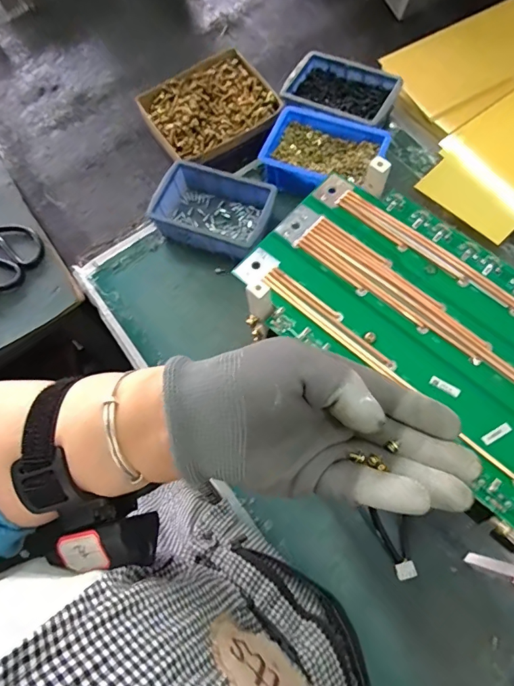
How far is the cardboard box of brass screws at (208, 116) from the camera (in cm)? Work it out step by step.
Edge pixels: (160, 146), (270, 86)
Actual span ≈ 17.9 cm
Apparent span = √((270 - 160)² + (146 - 86)²) = 125 px
Focal length ≈ 440 px
Depth = focal length × actual span / apparent span = 440 × 17.9 / 125 = 63.0 cm
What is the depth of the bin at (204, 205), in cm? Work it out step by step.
Edge pixels: (155, 192), (267, 228)
Actual span ≈ 15.3 cm
Apparent span = √((267 - 155)² + (228 - 192)²) = 118 px
Depth = focal length × actual span / apparent span = 440 × 15.3 / 118 = 57.1 cm
